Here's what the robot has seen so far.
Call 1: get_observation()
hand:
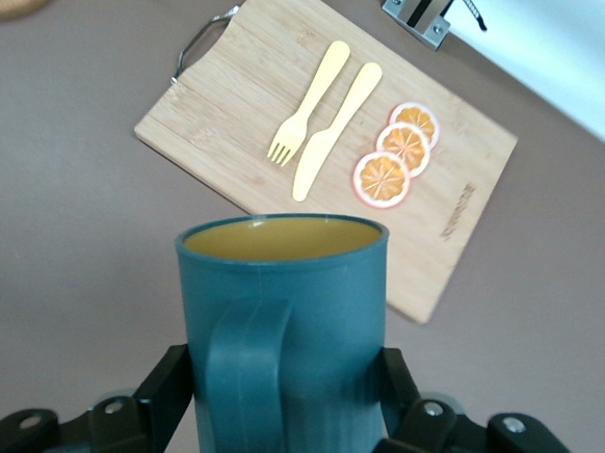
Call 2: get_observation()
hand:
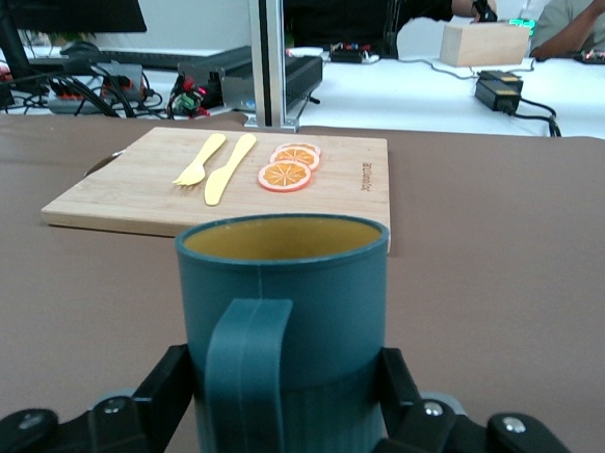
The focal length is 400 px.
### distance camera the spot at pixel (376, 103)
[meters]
0.763 m

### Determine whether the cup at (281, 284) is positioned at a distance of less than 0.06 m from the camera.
no

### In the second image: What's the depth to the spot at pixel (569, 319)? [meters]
0.282 m

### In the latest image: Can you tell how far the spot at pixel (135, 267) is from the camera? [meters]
0.337 m

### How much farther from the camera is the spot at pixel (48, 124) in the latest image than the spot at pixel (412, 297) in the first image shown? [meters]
0.268 m

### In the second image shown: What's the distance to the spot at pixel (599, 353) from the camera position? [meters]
0.257 m

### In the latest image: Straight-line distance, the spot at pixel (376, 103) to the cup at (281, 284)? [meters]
0.709 m

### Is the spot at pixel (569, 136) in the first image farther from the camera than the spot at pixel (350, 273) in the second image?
yes

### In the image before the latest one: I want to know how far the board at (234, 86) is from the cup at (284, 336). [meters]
0.330 m

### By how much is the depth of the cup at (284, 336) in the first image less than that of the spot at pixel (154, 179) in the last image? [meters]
0.319 m

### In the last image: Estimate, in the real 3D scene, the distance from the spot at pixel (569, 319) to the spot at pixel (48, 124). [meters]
0.746 m

